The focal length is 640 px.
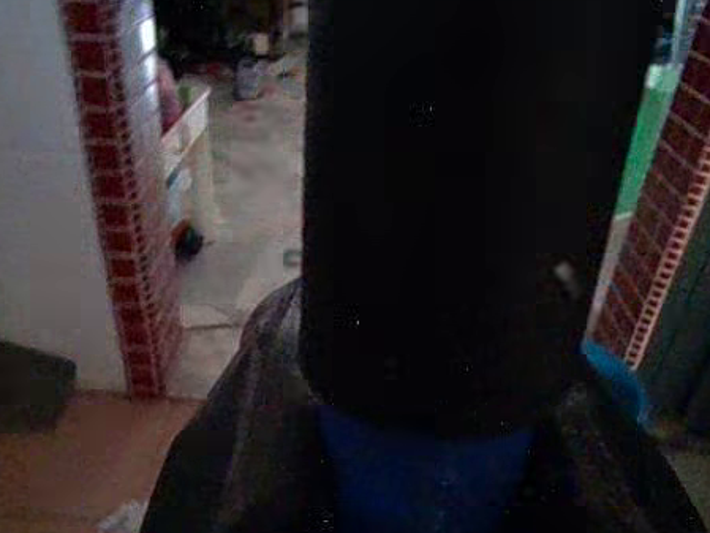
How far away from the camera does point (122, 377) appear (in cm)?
114.2

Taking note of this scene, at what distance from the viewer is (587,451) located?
0.203 ft

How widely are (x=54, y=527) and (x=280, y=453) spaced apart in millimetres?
1037

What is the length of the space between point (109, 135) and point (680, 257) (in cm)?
88.9

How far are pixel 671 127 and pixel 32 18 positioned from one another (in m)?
0.97

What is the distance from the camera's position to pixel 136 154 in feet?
3.09

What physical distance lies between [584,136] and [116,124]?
3.033 ft

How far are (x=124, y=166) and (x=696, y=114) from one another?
2.820 ft

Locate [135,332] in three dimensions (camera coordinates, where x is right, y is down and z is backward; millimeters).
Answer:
(-377, 114, -1083)

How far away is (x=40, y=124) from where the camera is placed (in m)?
0.90

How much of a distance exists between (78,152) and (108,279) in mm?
217

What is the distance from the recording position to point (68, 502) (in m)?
0.96

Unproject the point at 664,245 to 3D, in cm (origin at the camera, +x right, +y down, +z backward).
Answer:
(49.8, -3.3, -104.5)

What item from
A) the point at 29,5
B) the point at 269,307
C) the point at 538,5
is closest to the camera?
the point at 538,5

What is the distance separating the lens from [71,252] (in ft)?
3.31

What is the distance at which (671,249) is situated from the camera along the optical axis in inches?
40.57

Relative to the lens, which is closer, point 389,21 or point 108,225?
point 389,21

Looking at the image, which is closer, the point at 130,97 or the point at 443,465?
the point at 443,465

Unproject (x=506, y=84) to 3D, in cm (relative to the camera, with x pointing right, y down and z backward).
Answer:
(1.3, -1.6, -5.7)

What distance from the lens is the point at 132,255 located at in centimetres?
100.1

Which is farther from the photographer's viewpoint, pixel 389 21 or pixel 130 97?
pixel 130 97

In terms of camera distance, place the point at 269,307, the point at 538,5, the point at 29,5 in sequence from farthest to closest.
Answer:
1. the point at 29,5
2. the point at 269,307
3. the point at 538,5

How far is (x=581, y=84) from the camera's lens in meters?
0.06
